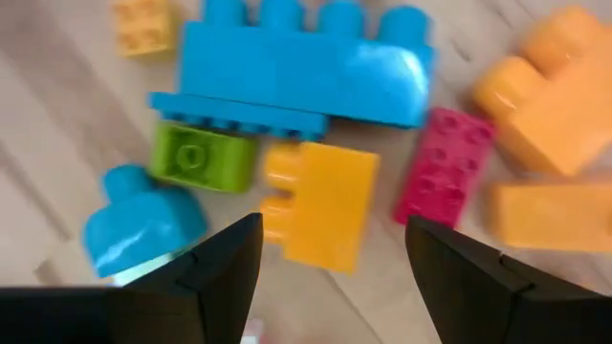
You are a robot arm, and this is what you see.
is the long blue block at (297, 67) nearer to camera compared to the small green block at (201, 158)

Yes.

How far off is the yellow block at (320, 201) from whoever took this picture?

Roughly 158 mm.

What's the z-distance of the orange block at (545, 87) from the camera?

Roughly 138 mm.

